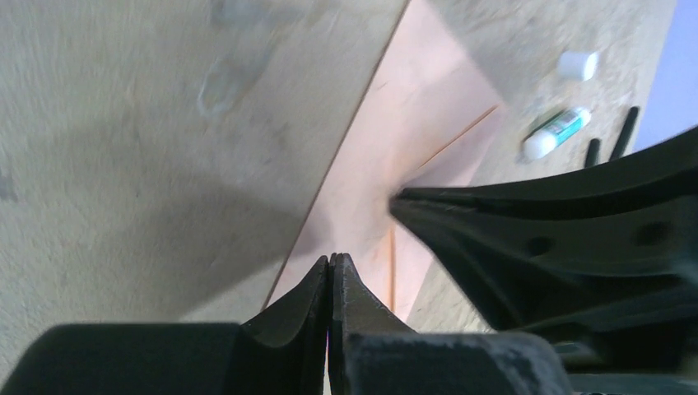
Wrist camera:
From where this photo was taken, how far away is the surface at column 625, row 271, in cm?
roughly 9.0 cm
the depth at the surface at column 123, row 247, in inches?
roughly 4.3 in
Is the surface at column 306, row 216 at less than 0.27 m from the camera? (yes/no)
yes
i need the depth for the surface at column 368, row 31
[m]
roughly 0.143 m
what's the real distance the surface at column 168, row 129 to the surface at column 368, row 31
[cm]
roughly 8.6 cm
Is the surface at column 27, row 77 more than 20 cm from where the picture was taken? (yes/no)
no
